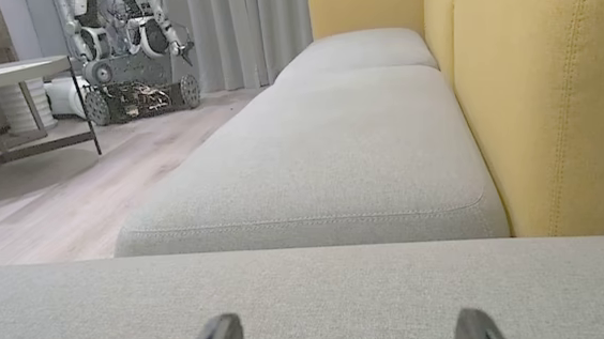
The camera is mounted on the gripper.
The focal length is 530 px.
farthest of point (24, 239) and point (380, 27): point (380, 27)
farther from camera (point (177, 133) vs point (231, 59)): point (231, 59)
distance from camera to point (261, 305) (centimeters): 41
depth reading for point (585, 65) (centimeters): 55
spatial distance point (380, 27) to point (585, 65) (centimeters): 246
